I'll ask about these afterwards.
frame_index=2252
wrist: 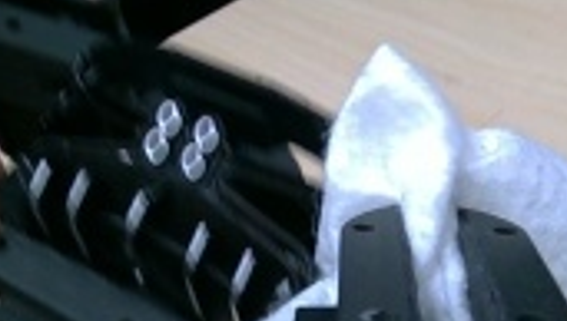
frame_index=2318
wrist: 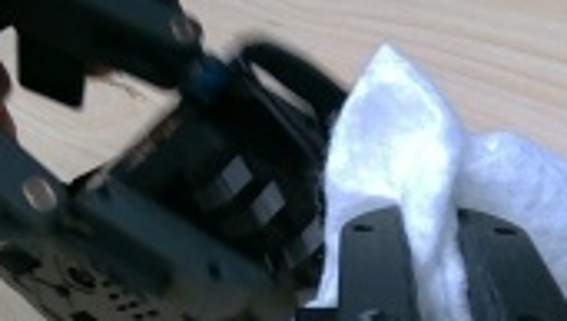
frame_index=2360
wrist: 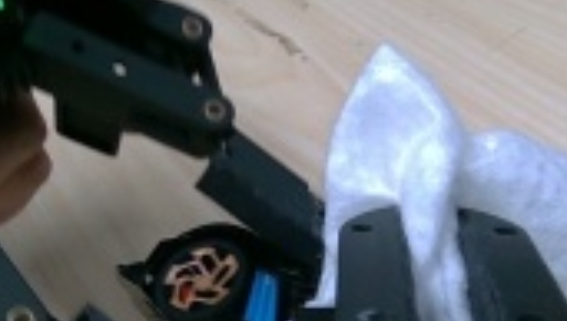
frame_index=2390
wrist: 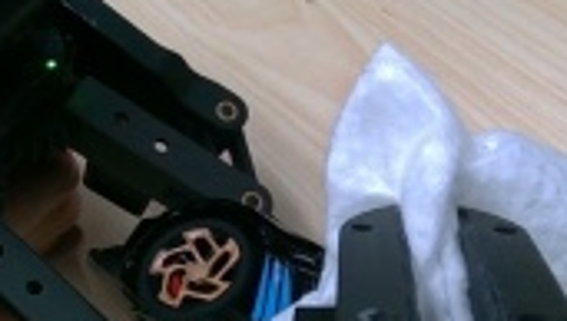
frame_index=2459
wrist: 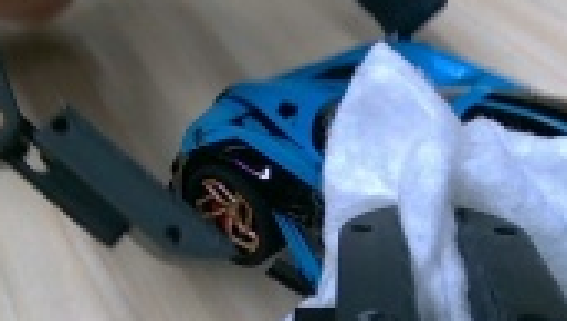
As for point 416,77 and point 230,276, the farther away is point 230,276.
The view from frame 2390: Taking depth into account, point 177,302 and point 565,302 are 9.1 cm apart.
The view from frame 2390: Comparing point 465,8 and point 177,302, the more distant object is point 465,8.
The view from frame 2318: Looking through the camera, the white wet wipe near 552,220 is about 10.6 cm away.
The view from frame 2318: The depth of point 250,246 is 15.6 cm.
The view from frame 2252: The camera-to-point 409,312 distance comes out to 7.3 cm.
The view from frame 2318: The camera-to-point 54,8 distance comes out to 17.0 cm.
